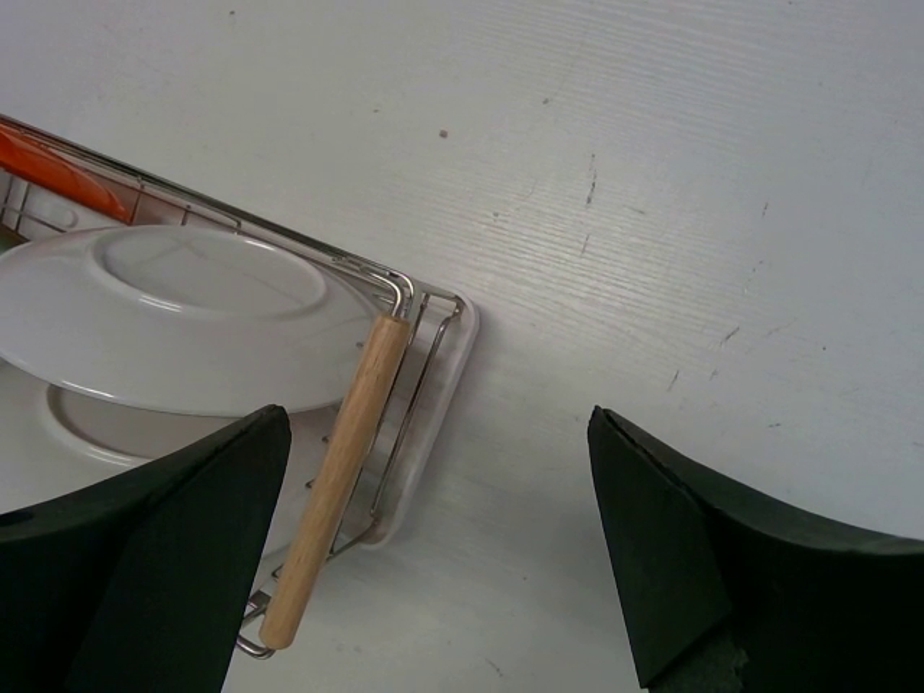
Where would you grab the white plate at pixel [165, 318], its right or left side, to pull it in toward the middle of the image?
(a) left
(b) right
(b) right

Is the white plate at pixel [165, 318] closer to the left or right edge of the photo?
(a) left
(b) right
(a) left

